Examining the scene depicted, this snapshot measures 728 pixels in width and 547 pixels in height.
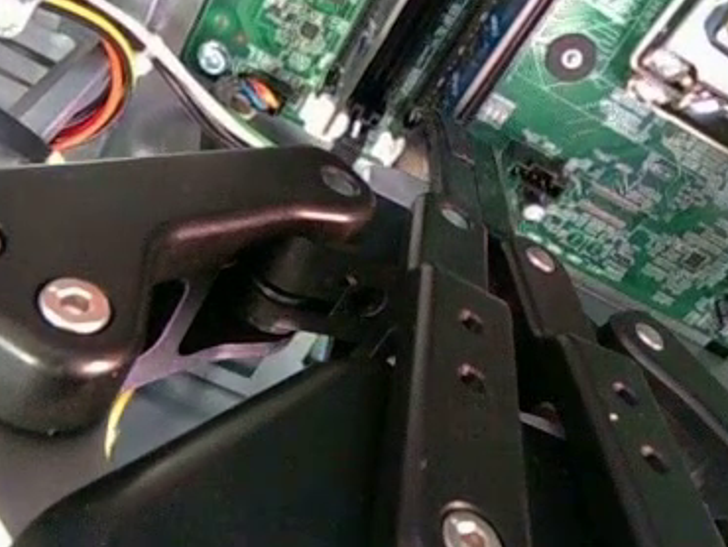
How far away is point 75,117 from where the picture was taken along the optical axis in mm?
164

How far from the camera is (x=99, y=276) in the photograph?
0.081 m

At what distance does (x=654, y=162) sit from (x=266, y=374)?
0.143 metres

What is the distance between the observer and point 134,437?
0.790 feet

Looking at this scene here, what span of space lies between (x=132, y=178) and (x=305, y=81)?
99mm

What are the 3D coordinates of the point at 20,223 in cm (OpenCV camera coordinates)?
(-3.6, -0.5, 8.2)

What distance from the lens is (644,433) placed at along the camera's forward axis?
0.300 feet

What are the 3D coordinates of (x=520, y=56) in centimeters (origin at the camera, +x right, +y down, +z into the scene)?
(3.7, -5.1, 17.8)

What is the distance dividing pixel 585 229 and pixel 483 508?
5.88 inches

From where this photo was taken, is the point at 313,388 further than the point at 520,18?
No

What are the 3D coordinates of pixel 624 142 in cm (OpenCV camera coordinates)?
(6.5, -3.3, 19.1)

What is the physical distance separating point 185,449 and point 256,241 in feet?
0.132

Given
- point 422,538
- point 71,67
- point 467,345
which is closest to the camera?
point 422,538

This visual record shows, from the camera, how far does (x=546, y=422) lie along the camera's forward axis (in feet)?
0.322

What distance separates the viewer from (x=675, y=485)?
85mm

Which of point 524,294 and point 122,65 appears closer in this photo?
point 524,294

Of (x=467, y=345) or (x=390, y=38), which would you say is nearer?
(x=467, y=345)

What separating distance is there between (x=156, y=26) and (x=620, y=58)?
0.112 m

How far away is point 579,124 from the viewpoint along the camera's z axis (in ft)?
0.621

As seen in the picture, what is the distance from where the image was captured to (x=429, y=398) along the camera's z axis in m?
0.080

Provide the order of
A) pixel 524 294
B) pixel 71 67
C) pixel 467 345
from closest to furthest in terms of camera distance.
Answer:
1. pixel 467 345
2. pixel 524 294
3. pixel 71 67

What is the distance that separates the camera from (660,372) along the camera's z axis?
0.115 m

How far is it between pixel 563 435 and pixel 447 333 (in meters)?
0.020
